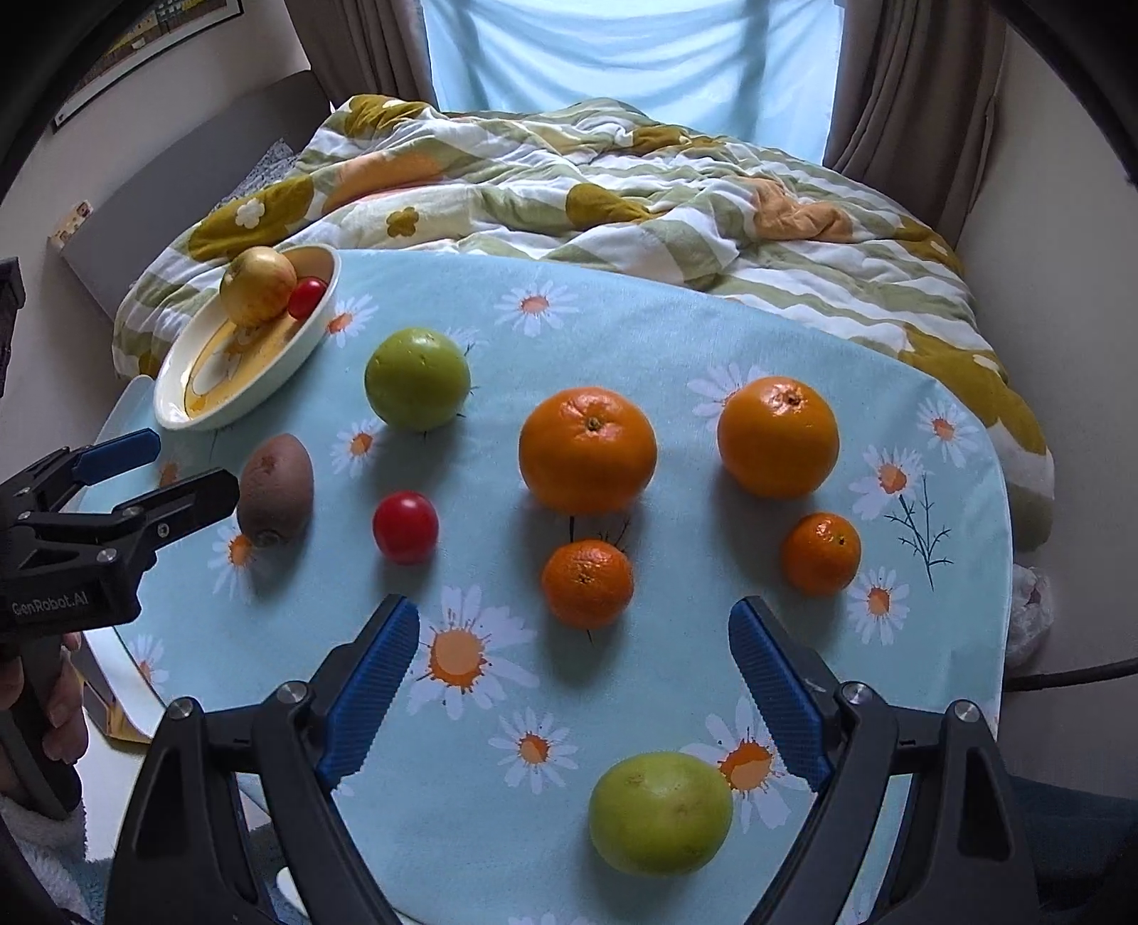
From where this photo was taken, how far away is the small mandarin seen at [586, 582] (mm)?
159 mm
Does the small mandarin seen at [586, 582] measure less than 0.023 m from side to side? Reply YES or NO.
NO
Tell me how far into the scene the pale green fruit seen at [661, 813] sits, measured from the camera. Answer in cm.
10.6 cm
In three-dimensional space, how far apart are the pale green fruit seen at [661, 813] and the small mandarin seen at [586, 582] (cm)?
8.8 cm
